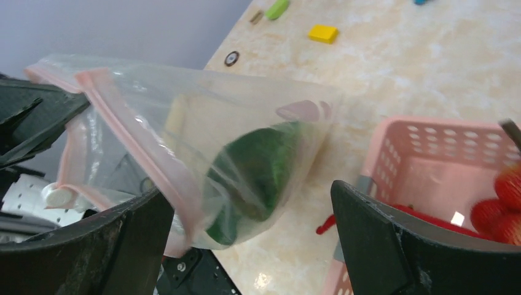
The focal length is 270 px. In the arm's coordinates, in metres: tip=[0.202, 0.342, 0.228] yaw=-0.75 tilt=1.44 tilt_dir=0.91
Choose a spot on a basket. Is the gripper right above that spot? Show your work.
Basket: pixel (437, 159)
Spot straight below the gripper: (356, 249)
Gap right in the image ≈ 0.105 m
Gap up in the image ≈ 0.078 m
Image right, in the arm's axes = (cos(yaw), sin(yaw)) = (cos(-0.75), sin(-0.75)) = (0.732, -0.682)
Image up, in the arm's axes = (-sin(yaw), cos(yaw)) = (0.682, 0.732)
Move = gap right · image right + gap up · image up = 0.105 · (0.732, -0.682) + 0.078 · (0.682, 0.732) = (0.130, -0.015) m
Target = tip + move = (0.202, 0.342) + (0.130, -0.015) = (0.332, 0.327) m
Length of the move = √(0.130² + (-0.015)²) = 0.131 m
Lined up (within 0.02 m)? 0.131 ≥ 0.02, so no
